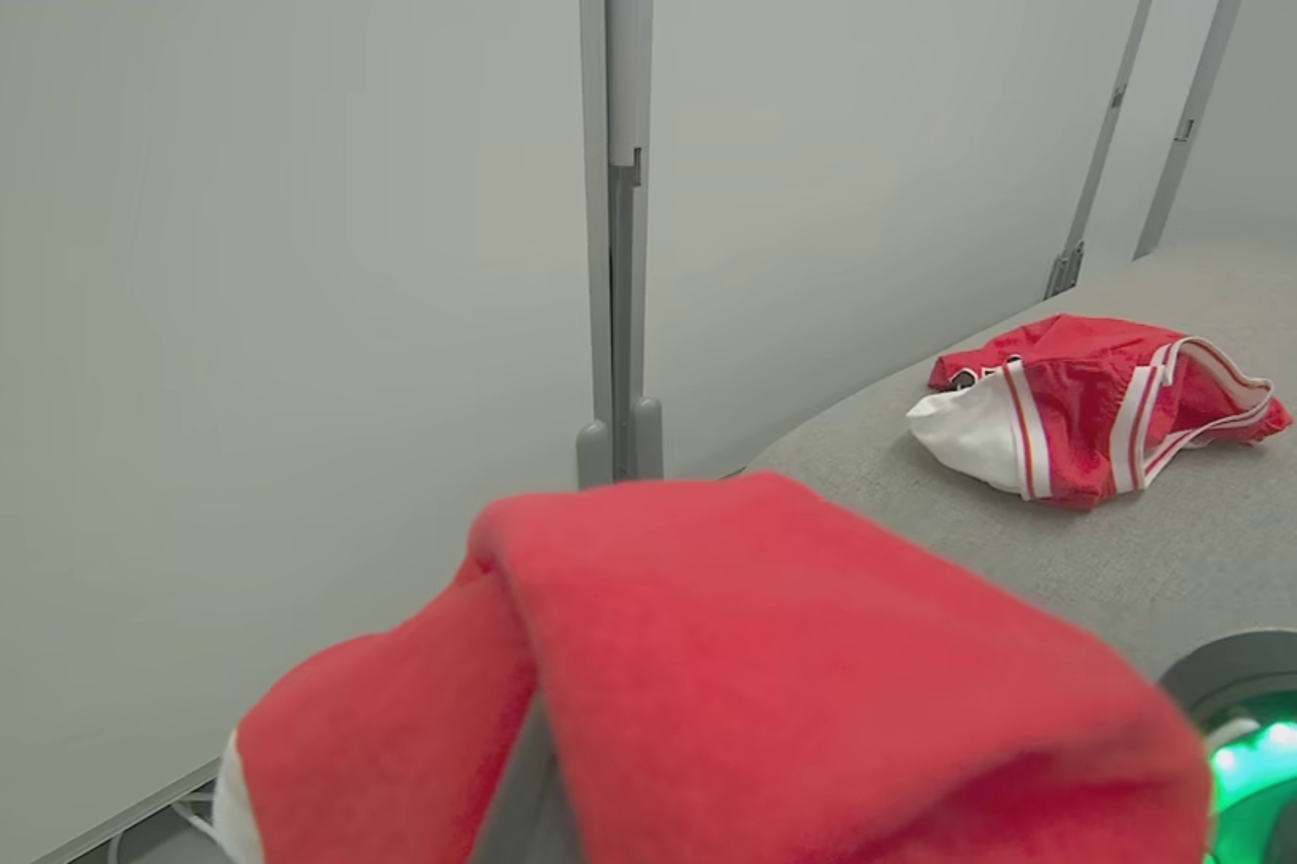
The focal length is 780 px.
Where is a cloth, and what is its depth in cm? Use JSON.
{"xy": [1078, 403], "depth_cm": 46.6}
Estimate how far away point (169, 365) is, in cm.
50.4
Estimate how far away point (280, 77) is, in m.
0.481
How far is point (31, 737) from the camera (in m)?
0.537
